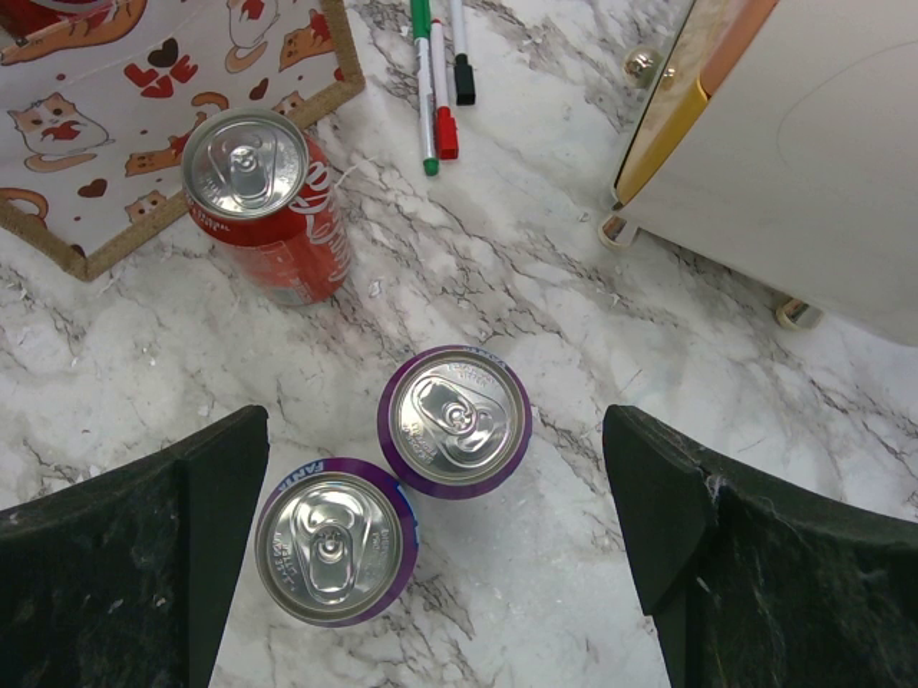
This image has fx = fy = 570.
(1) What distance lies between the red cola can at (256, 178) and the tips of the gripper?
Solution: Approximately 152 millimeters.
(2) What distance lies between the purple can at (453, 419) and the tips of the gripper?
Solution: Approximately 77 millimeters.
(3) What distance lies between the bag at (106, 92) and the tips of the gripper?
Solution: Approximately 226 millimeters.
